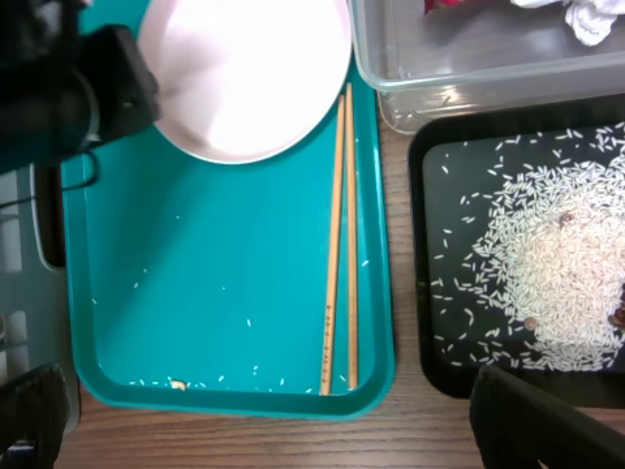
the black tray at [623, 388] lateral displacement from the gripper axis:
Right by 23.0 centimeters
left or right from the fingertips to the teal tray at [197, 235]:
Left
end effector to the black tray at [623, 388] axial:
13.5 centimeters
Vertical direction from the gripper's centerline to the black tray at [623, 388] in wrist view:
Down
